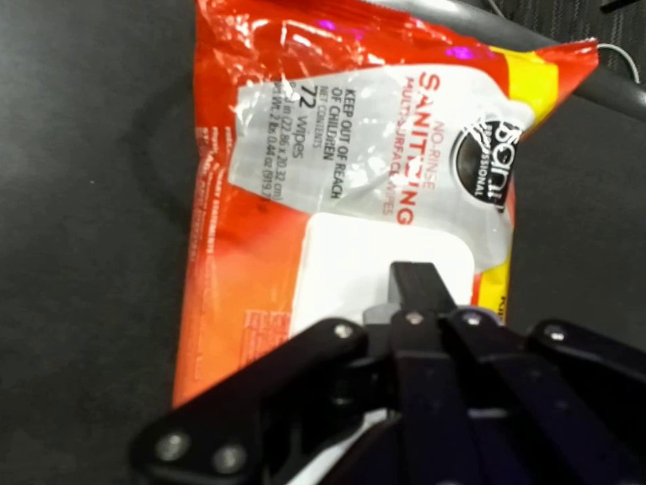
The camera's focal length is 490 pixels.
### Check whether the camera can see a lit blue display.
no

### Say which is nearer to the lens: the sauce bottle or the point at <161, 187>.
I can't tell, because I don't see any sauce bottle.

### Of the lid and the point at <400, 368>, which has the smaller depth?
The point at <400, 368> is closer.

